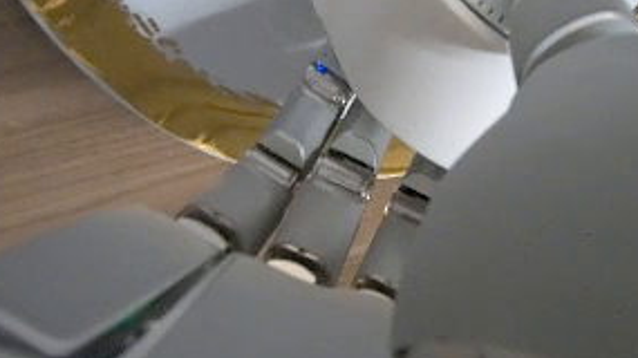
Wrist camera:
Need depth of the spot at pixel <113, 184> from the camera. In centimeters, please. Around 24.1 centimeters.
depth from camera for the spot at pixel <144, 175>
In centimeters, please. The depth is 24.0 centimeters.
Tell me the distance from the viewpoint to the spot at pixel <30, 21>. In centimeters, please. About 17.6 centimeters from the camera.
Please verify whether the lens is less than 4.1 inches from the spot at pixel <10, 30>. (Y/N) N
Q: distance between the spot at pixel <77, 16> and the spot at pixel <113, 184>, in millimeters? Just about 87 millimeters.
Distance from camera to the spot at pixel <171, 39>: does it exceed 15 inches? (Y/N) N
